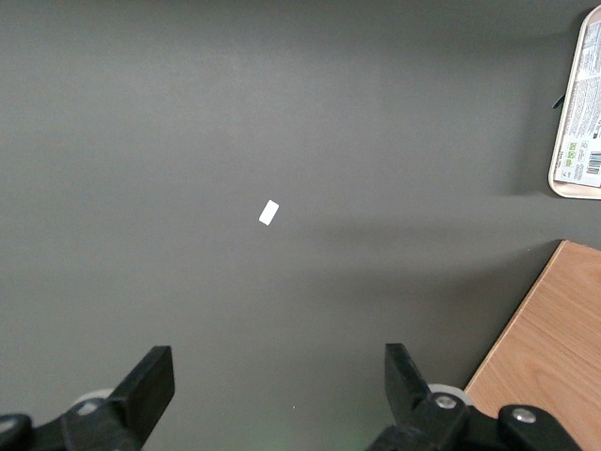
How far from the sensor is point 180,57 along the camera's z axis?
505 millimetres

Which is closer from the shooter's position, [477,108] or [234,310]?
[477,108]

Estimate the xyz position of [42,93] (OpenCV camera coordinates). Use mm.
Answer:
(-371, -195, 515)

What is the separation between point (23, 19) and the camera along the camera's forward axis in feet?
1.601

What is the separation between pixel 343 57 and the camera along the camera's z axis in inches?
19.87

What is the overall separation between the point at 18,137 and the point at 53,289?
0.794 ft

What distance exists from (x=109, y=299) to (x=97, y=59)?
36.6cm

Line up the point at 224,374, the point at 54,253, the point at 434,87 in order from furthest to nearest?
1. the point at 224,374
2. the point at 54,253
3. the point at 434,87

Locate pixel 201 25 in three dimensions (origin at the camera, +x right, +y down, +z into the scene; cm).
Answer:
(-13.9, -27.9, 49.4)

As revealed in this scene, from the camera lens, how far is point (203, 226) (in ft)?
1.869

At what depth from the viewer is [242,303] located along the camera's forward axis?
0.606m

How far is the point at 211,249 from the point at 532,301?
51.9 centimetres

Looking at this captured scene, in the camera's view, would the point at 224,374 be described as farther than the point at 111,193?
Yes

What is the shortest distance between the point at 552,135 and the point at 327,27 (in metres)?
0.360

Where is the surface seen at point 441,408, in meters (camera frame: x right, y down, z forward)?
(0.036, 0.046, 0.094)

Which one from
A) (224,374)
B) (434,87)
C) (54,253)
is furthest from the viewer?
(224,374)

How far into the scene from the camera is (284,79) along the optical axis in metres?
0.512

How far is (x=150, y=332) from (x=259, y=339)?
0.610 ft

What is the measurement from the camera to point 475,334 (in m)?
0.626

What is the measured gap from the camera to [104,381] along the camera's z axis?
65.4 centimetres

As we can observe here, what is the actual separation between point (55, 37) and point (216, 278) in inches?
16.01

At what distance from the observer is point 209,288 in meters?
0.599

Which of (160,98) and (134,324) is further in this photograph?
(134,324)
